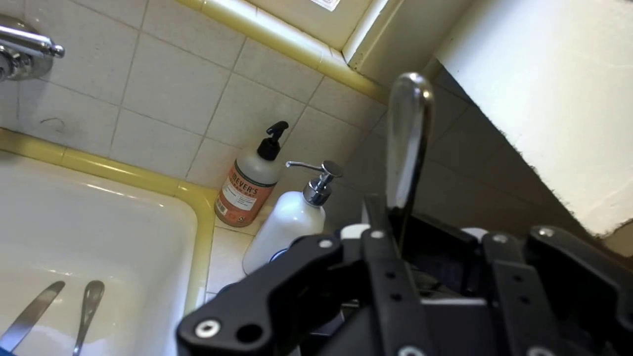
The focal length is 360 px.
Q: Which way, leftward or rightward in the camera's view, must the orange-label soap bottle @ (251, 181) be slid to knock into the butter knife @ (14, 335)?
A: leftward
Q: Suppose the butter knife @ (14, 335) gets bumped rightward in the photo. Does that move it toward the centre?
A: yes
Q: If the picture loses rows of pixels from its top, does the butter knife @ (14, 335) outlast the orange-label soap bottle @ (251, 181)?
A: yes
